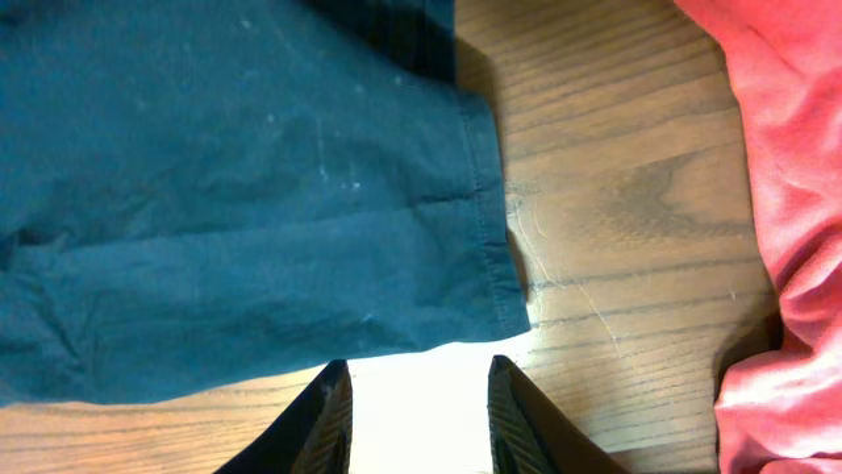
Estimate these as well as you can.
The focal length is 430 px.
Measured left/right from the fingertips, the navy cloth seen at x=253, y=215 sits 8.6 cm left.
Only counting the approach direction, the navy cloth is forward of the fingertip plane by 13.4 cm.
